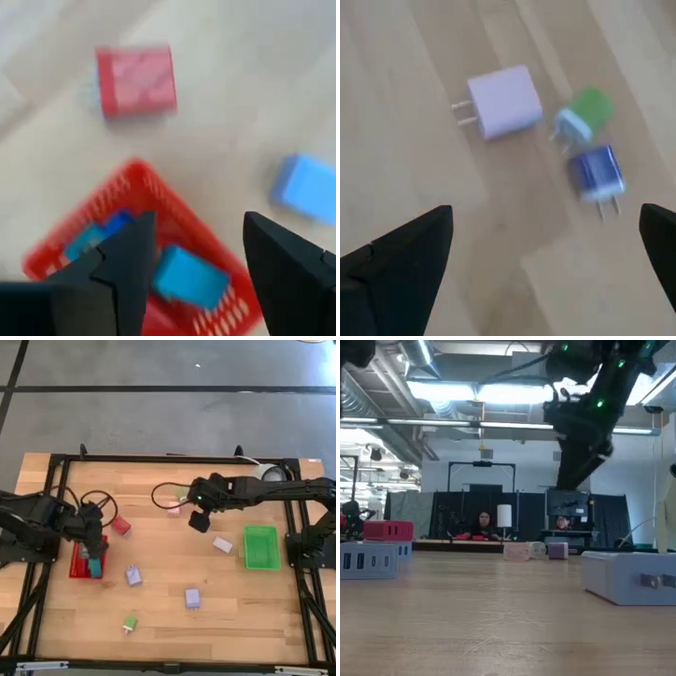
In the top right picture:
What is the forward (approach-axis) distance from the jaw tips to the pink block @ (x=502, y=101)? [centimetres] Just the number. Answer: 11.3
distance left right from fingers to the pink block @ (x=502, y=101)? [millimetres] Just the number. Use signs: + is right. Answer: -24
